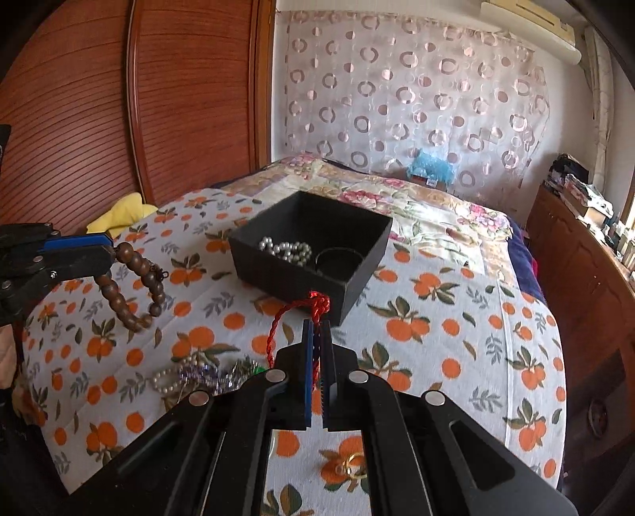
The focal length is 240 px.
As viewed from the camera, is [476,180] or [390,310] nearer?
[390,310]

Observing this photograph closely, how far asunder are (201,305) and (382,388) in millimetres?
211

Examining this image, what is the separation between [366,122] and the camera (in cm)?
172.5

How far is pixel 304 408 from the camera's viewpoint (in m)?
0.067

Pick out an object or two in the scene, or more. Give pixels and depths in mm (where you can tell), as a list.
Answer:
- bedspread [436,318]: 225 mm
- brown wooden bead bracelet [130,285]
- gold ring [353,464]
- thin dark bangle [337,260]
- pearl strand [285,250]

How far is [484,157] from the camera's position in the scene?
143.0cm

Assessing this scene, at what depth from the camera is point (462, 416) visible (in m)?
0.053

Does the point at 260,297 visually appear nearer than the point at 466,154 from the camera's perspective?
Yes

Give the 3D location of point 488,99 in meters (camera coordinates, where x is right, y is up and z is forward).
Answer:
(1.286, 1.255, 1.150)

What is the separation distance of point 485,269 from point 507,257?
0.224m

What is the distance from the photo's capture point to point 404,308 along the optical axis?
23.5 cm

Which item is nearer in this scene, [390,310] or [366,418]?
[366,418]

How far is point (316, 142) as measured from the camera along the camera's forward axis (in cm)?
200.9

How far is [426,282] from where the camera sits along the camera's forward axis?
265 millimetres

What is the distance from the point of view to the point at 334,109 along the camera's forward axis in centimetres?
175.6

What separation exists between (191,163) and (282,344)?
1.039 meters

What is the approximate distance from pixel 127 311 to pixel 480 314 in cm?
33.0

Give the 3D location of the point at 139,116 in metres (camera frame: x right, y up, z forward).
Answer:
(-0.637, 0.545, 0.577)
